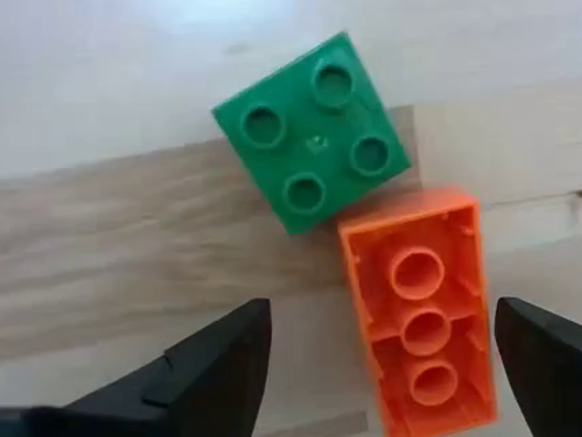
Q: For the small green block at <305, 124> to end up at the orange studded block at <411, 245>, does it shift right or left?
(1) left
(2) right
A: 2
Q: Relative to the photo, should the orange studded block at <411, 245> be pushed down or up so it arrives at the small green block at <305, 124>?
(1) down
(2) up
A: 2
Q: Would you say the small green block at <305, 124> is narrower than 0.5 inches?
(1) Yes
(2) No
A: 2
